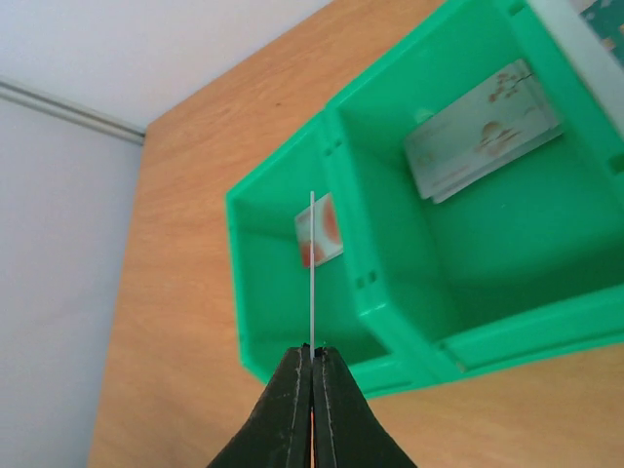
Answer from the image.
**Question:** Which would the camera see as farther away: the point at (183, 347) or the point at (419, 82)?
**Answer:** point at (183, 347)

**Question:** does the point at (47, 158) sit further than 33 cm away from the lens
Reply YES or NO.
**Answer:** YES

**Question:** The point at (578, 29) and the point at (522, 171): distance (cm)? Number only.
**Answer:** 9.3

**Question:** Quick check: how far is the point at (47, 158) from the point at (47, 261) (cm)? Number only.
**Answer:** 18.8

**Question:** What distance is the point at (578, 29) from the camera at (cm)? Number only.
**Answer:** 15.2

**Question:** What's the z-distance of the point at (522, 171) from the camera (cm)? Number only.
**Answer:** 23.1

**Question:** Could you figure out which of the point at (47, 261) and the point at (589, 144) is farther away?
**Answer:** point at (47, 261)

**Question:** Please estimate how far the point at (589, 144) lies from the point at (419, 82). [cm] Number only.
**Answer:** 11.9

